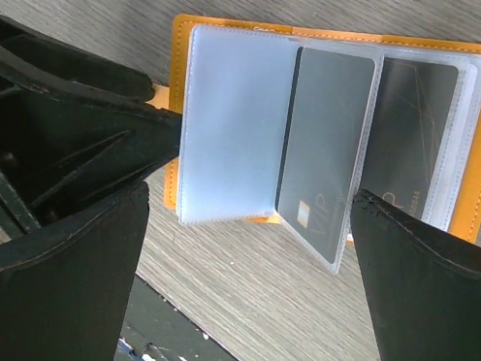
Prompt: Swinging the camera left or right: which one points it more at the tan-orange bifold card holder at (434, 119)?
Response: right

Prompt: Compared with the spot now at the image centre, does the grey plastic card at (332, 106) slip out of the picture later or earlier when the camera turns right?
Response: later

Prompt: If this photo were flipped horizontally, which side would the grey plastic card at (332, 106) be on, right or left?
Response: left

